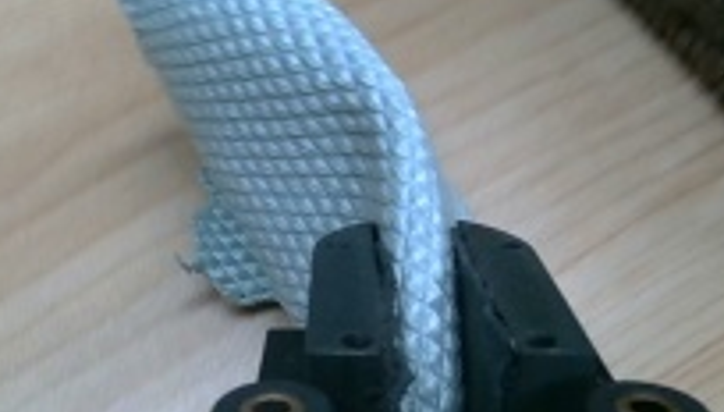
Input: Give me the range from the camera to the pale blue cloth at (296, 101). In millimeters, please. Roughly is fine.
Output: 104
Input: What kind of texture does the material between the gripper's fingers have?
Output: It has a raised, repeating diamond-like pattern.
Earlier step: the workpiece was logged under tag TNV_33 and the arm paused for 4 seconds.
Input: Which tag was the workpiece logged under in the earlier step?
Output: Tag TNV_33
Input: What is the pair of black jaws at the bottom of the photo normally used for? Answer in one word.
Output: Gripping
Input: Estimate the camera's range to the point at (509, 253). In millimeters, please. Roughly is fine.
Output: 93
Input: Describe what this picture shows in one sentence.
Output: A black two-fingered gripper is holding a folded piece of pale blue textured material above a light wooden surface.
